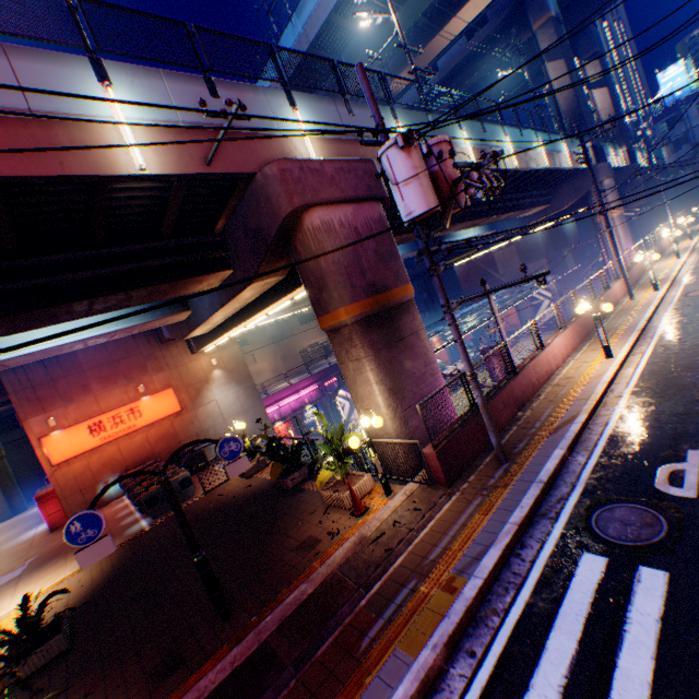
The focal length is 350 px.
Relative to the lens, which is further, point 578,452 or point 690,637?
point 578,452

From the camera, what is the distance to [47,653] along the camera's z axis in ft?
24.7

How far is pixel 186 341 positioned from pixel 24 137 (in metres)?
17.8

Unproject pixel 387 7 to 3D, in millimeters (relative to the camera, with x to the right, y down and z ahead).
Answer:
(2628, -23880, 24375)

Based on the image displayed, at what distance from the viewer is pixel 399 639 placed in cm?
522

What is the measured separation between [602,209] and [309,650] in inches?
884

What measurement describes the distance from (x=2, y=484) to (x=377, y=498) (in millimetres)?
32794

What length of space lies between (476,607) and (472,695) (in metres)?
1.20

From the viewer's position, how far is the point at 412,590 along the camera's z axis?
6016mm

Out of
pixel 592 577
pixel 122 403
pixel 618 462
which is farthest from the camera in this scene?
pixel 122 403

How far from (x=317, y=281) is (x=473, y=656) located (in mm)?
8470

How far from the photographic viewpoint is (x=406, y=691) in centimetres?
450

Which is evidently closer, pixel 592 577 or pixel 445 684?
pixel 445 684

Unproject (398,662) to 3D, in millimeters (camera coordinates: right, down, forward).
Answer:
(683, 4396, 4910)

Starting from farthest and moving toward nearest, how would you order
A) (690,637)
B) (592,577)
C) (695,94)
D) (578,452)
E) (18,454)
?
(695,94), (18,454), (578,452), (592,577), (690,637)

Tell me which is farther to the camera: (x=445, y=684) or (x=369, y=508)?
(x=369, y=508)

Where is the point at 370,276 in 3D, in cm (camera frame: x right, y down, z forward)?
(63, -216, 1038)

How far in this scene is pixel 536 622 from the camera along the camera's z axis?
194 inches

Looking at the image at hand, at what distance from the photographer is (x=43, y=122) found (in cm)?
673

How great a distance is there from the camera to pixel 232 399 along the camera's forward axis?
2448cm

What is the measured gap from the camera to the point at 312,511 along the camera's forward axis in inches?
379

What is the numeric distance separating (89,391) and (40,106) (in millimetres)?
17129

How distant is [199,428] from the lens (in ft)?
74.9
